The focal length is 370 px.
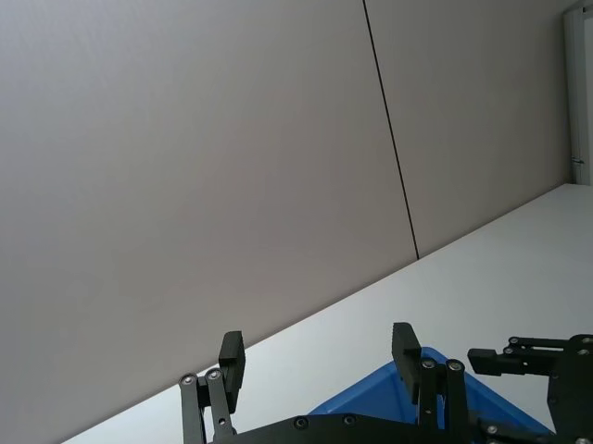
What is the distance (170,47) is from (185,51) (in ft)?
0.061

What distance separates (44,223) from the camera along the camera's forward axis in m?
0.440

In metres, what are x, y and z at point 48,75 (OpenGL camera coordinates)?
(-0.290, 0.164, -0.420)

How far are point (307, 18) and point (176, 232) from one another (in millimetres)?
361

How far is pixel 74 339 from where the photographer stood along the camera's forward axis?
47.4 cm

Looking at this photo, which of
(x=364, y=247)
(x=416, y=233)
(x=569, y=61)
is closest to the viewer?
(x=364, y=247)

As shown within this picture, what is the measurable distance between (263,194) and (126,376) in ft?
1.054

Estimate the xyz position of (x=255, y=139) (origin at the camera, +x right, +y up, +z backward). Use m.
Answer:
(-0.062, 0.112, -0.528)

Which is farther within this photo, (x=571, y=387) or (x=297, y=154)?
(x=297, y=154)

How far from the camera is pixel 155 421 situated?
472 millimetres

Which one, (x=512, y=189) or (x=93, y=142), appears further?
(x=512, y=189)

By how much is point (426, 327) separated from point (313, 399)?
7.22 inches

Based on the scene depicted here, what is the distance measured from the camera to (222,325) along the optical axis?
553mm

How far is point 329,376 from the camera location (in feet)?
1.530

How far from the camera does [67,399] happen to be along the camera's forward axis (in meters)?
0.481

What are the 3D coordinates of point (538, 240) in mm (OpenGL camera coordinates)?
(417, -41, -626)

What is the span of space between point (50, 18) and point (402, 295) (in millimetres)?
599

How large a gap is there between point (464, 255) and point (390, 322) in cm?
21.4

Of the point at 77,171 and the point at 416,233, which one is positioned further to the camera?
the point at 416,233

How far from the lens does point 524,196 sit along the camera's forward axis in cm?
77.3

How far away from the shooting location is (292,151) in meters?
0.553

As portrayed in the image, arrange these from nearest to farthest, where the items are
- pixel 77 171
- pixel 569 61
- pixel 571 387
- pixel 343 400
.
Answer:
pixel 571 387 → pixel 343 400 → pixel 77 171 → pixel 569 61

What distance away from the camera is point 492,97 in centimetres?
68.9
